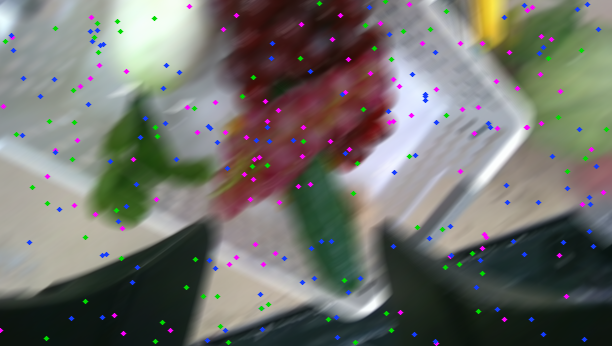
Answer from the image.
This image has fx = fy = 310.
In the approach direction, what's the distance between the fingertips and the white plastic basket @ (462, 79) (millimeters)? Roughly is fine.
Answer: 132
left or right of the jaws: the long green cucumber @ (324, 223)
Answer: right
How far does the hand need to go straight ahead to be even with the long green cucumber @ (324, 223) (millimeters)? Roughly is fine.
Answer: 44
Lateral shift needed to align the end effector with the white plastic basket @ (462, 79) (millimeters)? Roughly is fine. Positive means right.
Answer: 124
